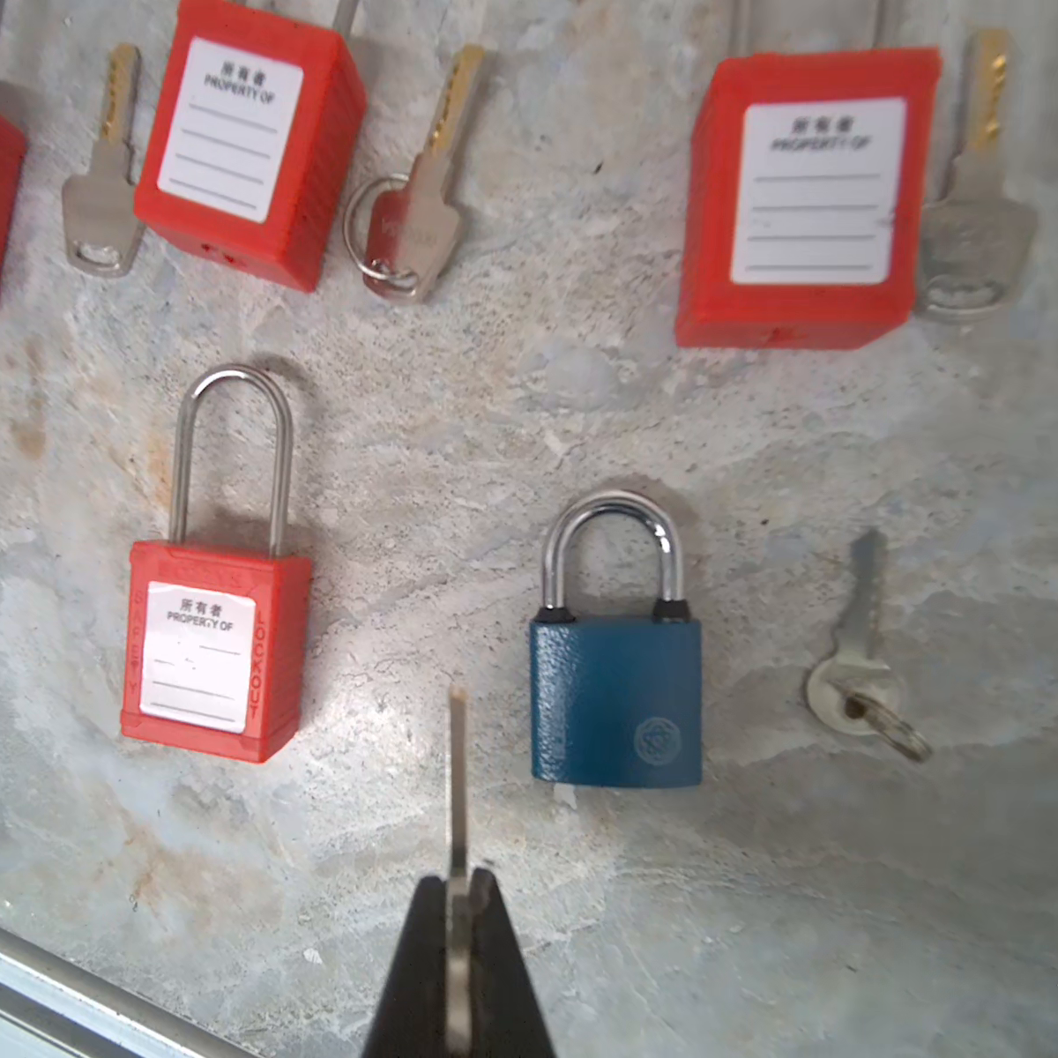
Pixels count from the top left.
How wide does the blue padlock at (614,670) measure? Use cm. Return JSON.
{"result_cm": 3.7}
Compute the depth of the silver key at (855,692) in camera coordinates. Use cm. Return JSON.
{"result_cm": 13.3}
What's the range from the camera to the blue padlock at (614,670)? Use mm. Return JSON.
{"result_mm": 131}
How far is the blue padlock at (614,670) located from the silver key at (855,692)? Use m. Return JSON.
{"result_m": 0.055}
